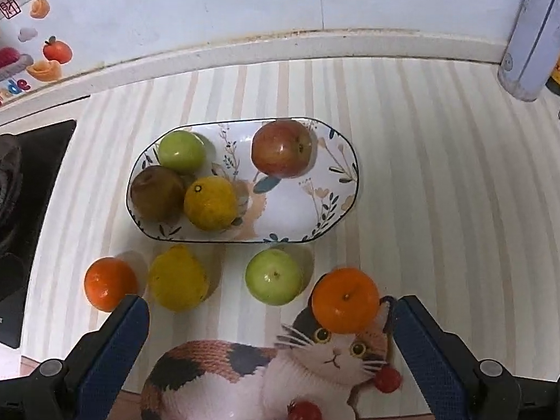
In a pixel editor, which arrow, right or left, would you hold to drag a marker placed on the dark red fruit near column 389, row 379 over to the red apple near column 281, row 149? Left.
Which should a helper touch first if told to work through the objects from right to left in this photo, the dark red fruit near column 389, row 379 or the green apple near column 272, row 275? The dark red fruit.
